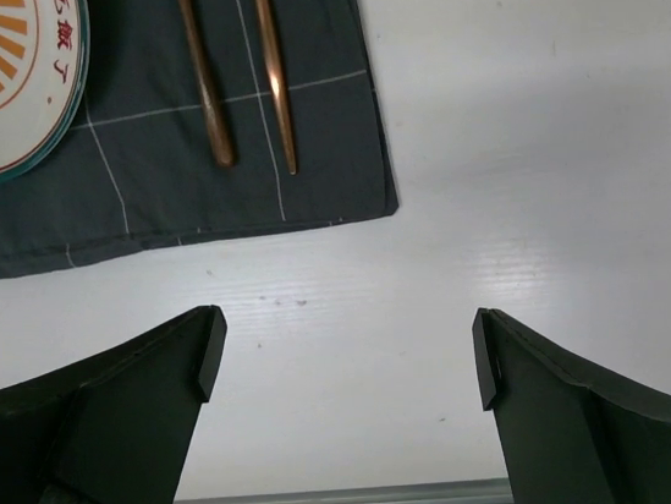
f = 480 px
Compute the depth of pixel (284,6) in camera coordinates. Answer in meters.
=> approximately 0.253 m
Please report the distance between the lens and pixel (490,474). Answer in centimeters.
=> approximately 35.4 cm
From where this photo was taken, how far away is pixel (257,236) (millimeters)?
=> approximately 308 mm
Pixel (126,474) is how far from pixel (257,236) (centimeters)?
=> approximately 21.6 cm
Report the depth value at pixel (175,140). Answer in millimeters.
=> approximately 281 mm
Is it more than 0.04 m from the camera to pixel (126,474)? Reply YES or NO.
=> YES
